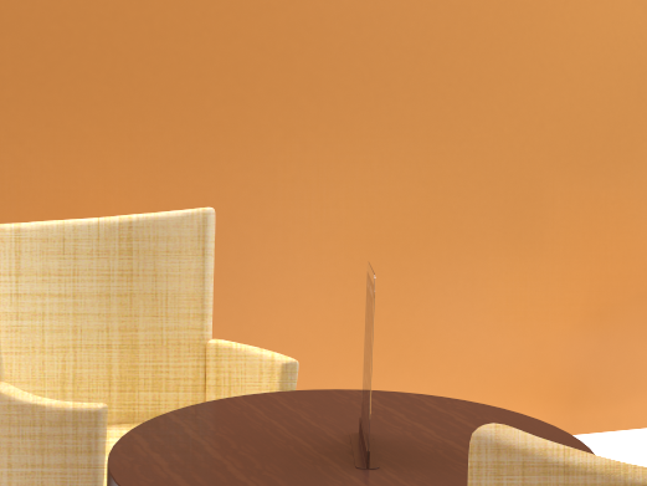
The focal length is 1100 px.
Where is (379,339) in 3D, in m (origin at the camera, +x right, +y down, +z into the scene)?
(0.19, 0.33, 3.79)

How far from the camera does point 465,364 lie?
3913 millimetres

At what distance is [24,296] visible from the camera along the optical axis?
2.68 m

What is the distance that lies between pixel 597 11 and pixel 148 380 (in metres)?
2.12

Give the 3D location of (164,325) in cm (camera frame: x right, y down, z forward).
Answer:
(-41, 21, 291)

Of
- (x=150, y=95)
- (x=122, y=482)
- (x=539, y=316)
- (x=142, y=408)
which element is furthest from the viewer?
(x=539, y=316)

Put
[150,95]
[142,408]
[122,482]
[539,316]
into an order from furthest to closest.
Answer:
1. [539,316]
2. [150,95]
3. [142,408]
4. [122,482]

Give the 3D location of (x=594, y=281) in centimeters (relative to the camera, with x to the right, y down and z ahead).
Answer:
(101, 14, 405)

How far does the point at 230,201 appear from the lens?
11.6 ft

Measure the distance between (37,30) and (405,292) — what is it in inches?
57.5

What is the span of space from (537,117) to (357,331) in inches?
39.3

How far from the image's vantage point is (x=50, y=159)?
3348 millimetres

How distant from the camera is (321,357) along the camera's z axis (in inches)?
147

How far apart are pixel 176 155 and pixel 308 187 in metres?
0.44

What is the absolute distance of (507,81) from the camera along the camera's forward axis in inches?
151

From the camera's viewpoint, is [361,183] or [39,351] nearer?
[39,351]

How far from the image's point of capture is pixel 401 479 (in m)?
1.85

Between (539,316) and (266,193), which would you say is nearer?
(266,193)

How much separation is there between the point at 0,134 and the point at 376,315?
4.41ft

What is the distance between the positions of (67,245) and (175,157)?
2.45ft

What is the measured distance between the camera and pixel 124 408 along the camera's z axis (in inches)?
114

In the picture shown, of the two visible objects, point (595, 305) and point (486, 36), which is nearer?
point (486, 36)

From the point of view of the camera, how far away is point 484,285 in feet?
12.8
